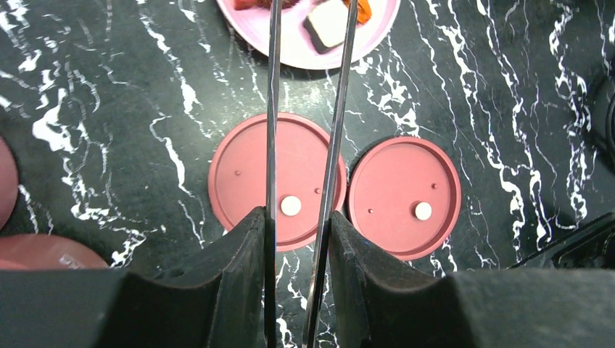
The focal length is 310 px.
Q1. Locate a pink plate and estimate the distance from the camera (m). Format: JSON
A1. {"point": [290, 51], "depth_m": 0.318}

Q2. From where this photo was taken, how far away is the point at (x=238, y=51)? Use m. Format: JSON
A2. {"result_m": 0.321}

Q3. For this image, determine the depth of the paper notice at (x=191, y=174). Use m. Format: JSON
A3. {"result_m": null}

